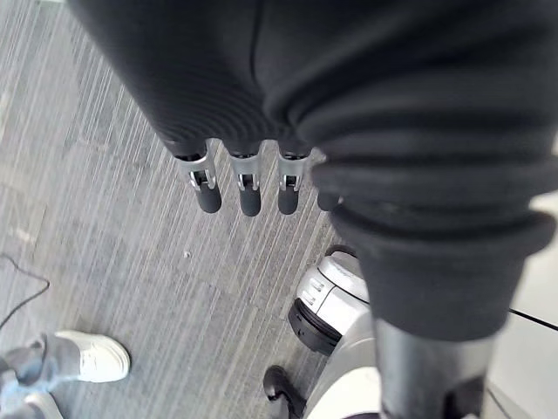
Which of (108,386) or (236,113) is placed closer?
(236,113)

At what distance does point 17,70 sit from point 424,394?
1.17m

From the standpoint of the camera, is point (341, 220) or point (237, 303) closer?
point (341, 220)

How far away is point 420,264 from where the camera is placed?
0.262ft

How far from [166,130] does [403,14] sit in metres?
0.07

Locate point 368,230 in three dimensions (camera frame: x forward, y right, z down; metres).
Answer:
(0.086, 0.026, 0.004)

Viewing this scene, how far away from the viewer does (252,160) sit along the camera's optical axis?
0.13 metres

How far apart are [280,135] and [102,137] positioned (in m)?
0.78

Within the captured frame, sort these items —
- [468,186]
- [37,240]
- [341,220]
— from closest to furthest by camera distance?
[468,186], [341,220], [37,240]

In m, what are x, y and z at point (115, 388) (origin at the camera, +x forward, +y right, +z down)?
(0.740, -0.489, 0.485)

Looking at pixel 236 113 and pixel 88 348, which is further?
pixel 88 348

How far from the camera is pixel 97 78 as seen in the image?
675mm

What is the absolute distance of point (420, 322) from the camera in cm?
8.6

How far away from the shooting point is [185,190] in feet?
2.07

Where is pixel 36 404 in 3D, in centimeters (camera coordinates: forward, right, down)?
(82.9, -81.9, 60.8)

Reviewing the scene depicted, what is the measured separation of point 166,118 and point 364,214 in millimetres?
68

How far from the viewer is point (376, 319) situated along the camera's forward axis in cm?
9.6

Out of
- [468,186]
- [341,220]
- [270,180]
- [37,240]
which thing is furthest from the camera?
[37,240]

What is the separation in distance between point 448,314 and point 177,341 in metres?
0.74

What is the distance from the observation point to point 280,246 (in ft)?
1.91

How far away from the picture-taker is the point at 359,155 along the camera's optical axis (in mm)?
71

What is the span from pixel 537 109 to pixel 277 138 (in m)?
0.07

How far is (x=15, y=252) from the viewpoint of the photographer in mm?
787
